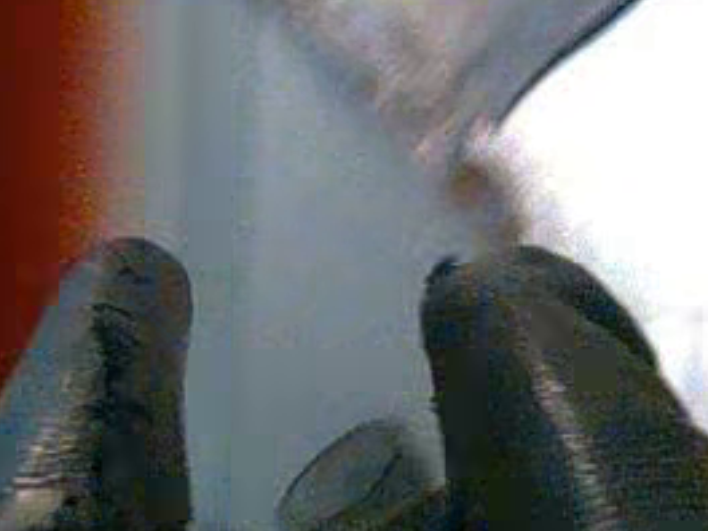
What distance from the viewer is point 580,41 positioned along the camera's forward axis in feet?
3.143

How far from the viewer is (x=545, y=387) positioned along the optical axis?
0.077m

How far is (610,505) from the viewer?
67 mm

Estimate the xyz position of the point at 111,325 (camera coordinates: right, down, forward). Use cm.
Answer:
(-1.8, 0.4, 7.8)

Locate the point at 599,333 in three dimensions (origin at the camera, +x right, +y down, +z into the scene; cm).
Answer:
(1.8, 0.5, 8.3)

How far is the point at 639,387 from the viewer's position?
0.076 metres

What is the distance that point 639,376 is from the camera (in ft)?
0.256

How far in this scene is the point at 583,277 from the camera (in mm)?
92

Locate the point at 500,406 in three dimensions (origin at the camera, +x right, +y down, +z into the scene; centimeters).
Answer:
(1.0, 1.0, 8.1)

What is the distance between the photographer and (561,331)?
0.266 feet

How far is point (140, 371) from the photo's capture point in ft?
0.253

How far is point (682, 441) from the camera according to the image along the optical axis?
7.2 cm
